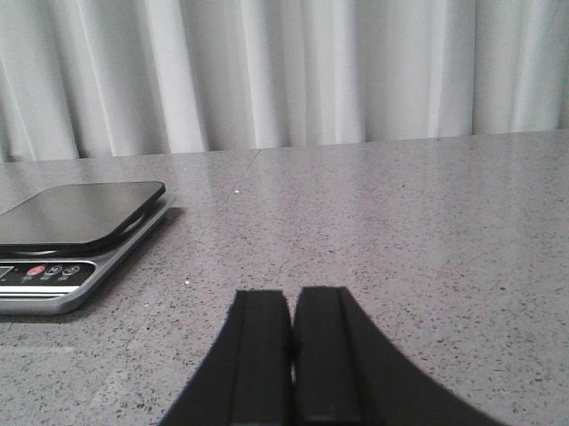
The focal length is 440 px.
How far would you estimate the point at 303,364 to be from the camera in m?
0.080

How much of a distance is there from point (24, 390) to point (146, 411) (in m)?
0.079

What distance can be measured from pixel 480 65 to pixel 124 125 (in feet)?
1.888

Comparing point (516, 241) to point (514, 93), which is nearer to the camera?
point (516, 241)

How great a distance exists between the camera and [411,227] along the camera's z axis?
40.2cm

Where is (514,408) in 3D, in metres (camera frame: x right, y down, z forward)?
(0.111, 0.098, 0.211)

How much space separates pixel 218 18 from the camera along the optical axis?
2.241 ft

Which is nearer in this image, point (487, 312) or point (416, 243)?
point (487, 312)

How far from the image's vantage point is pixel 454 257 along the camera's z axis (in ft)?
1.130

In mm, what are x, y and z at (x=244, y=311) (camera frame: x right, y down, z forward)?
(-8, 24, 97)

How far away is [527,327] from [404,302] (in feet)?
0.238

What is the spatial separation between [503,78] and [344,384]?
0.701m

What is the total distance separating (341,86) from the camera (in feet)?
2.233

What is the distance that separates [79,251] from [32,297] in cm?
5.2

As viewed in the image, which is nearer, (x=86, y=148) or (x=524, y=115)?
(x=524, y=115)

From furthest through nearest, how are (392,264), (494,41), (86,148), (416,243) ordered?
(86,148)
(494,41)
(416,243)
(392,264)

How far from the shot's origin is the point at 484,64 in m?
0.659

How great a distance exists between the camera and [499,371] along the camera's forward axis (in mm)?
233

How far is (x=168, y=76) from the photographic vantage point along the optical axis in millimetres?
707

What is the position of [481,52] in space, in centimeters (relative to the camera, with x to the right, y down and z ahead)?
(29.6, -22.3, 65.5)

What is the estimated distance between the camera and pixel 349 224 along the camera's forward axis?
420 millimetres

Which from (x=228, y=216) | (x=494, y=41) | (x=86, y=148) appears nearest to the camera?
(x=228, y=216)

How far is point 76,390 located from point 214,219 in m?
0.234
